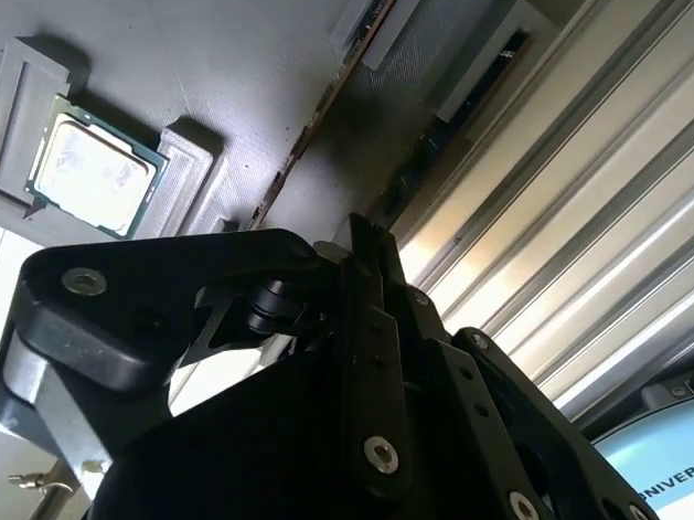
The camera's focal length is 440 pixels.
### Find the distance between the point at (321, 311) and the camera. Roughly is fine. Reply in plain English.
About 11 cm.

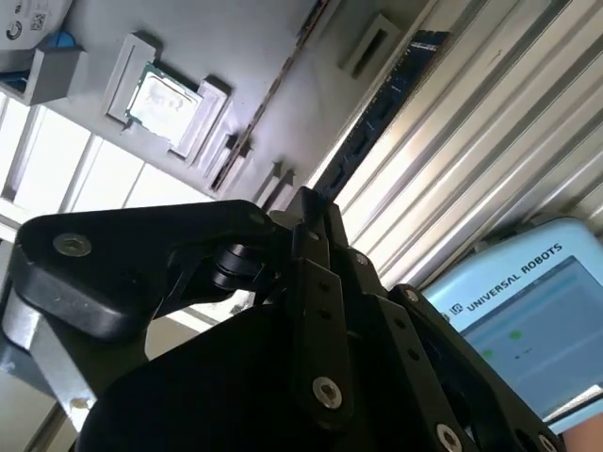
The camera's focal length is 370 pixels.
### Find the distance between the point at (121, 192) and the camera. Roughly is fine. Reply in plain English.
About 28 cm.

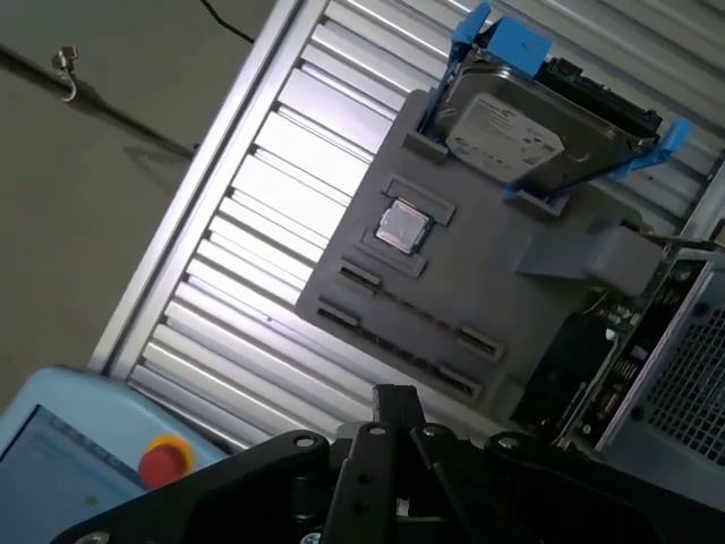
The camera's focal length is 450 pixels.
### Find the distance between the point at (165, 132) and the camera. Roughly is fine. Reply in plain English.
About 114 cm.

